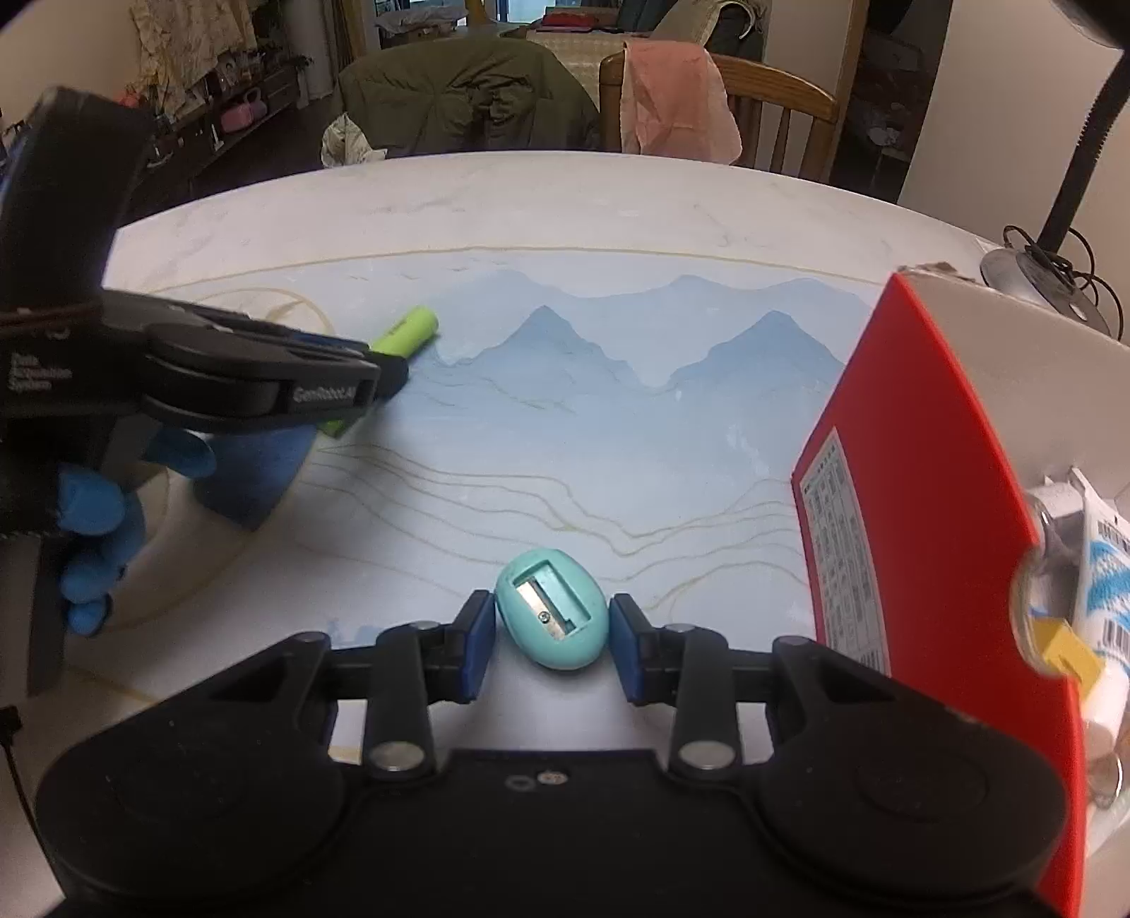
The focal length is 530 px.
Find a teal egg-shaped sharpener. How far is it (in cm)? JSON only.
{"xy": [551, 606], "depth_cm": 14.1}
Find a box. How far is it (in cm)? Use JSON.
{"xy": [967, 393], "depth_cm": 10.0}
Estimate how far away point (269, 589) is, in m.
0.188
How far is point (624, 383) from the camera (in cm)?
24.7
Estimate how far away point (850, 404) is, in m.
0.161
